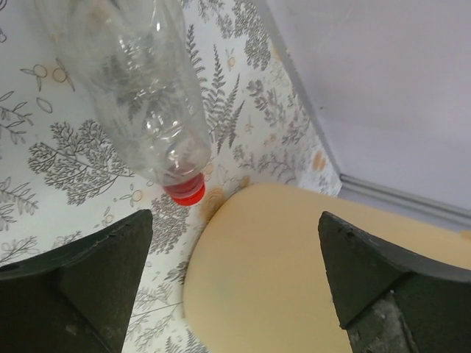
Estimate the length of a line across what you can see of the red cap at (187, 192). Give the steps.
Actual span ≈ 2.7 cm
Edge pixels: (171, 198), (204, 186)
Span in the image = sqrt((204 - 171)^2 + (198 - 186)^2) = 35 px
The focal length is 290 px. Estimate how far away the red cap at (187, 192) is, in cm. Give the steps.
Depth = focal length * actual span / span in the image = 290 * 2.7 / 35 = 22.4 cm
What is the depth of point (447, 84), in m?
0.29
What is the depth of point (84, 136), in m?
0.17
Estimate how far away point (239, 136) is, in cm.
30.0
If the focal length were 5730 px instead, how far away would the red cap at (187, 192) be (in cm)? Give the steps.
Depth = focal length * actual span / span in the image = 5730 * 2.7 / 35 = 442.0 cm
